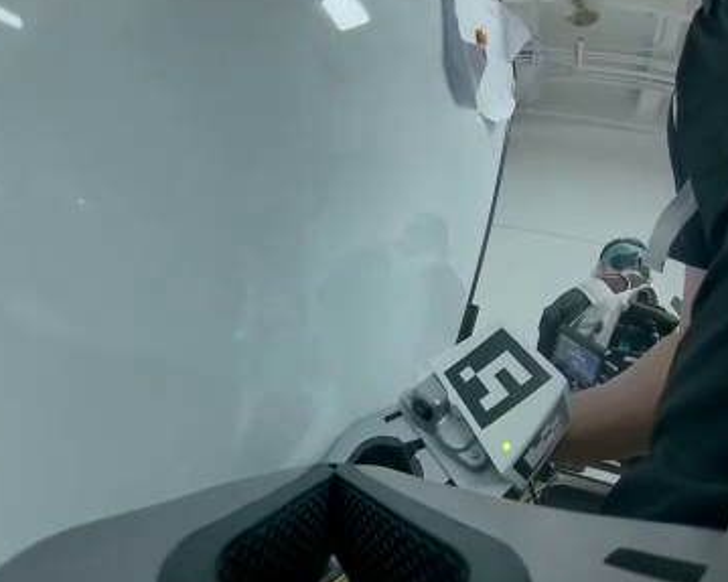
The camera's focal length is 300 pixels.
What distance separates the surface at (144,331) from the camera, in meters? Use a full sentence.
Seen from the camera, the surface at (144,331) lies at a depth of 0.11 m.

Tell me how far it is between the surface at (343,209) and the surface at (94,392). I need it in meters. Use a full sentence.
The estimated distance from the surface at (94,392) to the surface at (343,209) is 0.18 m.

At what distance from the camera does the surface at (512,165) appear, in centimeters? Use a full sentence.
The camera sees the surface at (512,165) at a depth of 209 cm.

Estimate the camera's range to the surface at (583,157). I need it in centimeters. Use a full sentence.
The estimated depth of the surface at (583,157) from the camera is 186 cm.

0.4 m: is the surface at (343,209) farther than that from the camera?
No.

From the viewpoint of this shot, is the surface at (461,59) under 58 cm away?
Yes.

